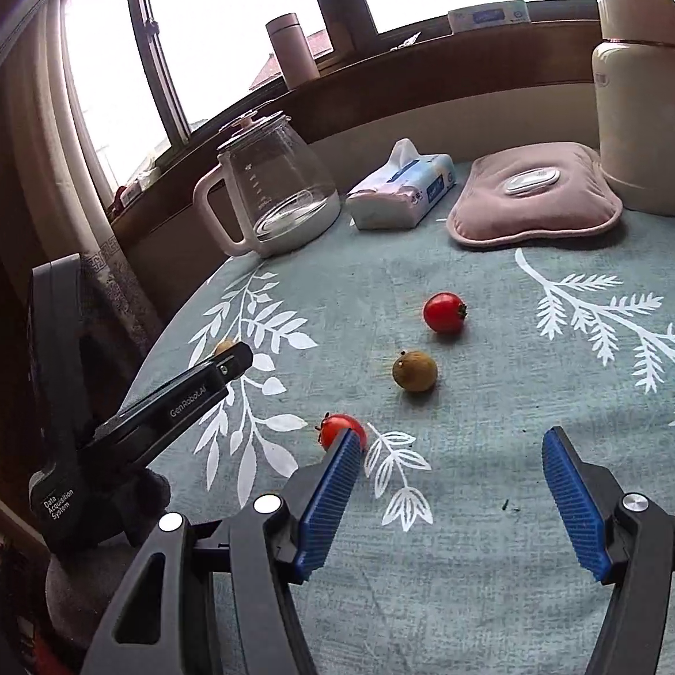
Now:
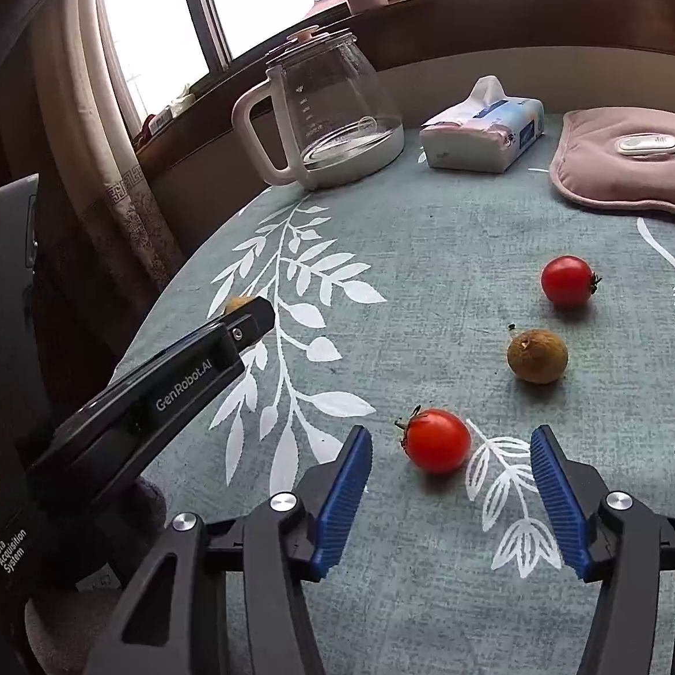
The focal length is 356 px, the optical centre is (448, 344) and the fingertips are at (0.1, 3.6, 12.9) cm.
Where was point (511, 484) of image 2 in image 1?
[394, 463]
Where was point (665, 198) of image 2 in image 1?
[540, 226]
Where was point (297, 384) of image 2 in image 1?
[255, 412]
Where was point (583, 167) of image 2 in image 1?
[472, 213]
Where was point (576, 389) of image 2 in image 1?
[446, 392]
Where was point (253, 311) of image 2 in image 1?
[235, 353]
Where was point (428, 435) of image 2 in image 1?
[333, 431]
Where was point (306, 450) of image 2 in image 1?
[261, 457]
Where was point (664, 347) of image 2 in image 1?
[522, 351]
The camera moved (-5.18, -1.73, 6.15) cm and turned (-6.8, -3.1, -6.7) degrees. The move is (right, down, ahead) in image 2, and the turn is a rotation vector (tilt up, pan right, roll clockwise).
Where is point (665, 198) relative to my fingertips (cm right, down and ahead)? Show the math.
Match in image 1: (540, 226)
Lens distortion: too large to triangulate
Depth by eye ≈ 21.2 cm
Right of the camera ≈ 16.2 cm
Down from the camera ≈ -10.9 cm
Offset = (right, down, depth) − fingertips = (16.2, -10.9, 21.2) − (0.1, 3.6, 12.9) = (16.1, -14.5, 8.3) cm
Between the fingers? no
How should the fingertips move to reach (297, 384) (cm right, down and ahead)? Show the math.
Match in image 1: (255, 412)
Lens distortion: too large to triangulate
Depth by eye ≈ 19.8 cm
Right of the camera ≈ -9.0 cm
Down from the camera ≈ 2.4 cm
Offset = (right, down, depth) − fingertips = (-9.0, 2.4, 19.8) − (0.1, 3.6, 12.9) = (-9.1, -1.2, 6.9) cm
Between the fingers? no
